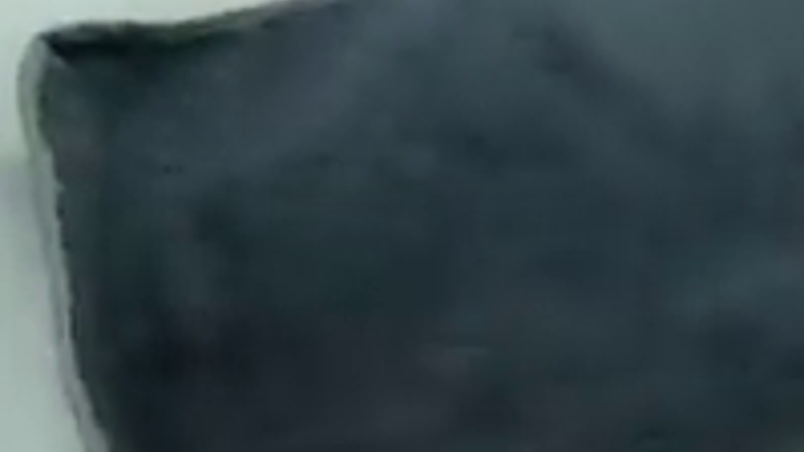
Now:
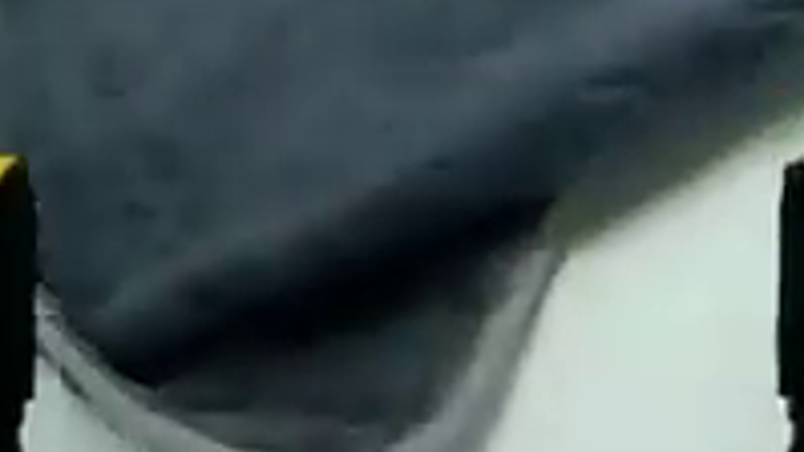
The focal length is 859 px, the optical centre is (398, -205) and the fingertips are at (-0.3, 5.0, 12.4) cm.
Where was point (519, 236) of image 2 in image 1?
out of view
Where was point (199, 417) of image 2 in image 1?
out of view
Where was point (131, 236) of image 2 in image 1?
[245, 441]
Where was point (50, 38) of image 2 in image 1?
[159, 162]
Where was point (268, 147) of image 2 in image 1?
[419, 353]
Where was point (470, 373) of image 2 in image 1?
out of view
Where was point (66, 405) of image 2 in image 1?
out of view
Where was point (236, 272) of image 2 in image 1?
out of view
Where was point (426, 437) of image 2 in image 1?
out of view
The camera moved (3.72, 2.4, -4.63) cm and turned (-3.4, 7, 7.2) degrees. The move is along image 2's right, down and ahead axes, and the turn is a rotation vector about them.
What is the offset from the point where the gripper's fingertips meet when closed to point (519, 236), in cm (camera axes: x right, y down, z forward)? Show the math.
Same point in image 1: out of view, so can't triangulate
Estimated depth ~ 18.5 cm
Right of the camera ~ 2.9 cm
Down from the camera ~ 10.6 cm
Offset = (right, down, depth) - fingertips = (2.9, 10.6, 18.5) - (-0.3, 5.0, 12.4) = (3.2, 5.6, 6.1) cm
Would the fingertips close on that exact spot? no
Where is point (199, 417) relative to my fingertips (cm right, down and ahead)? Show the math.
Same point in image 1: out of view, so can't triangulate
Estimated depth ~ 15.5 cm
Right of the camera ~ -4.6 cm
Down from the camera ~ 14.3 cm
Offset = (right, down, depth) - fingertips = (-4.6, 14.3, 15.5) - (-0.3, 5.0, 12.4) = (-4.3, 9.3, 3.1) cm
Would the fingertips close on that exact spot? no
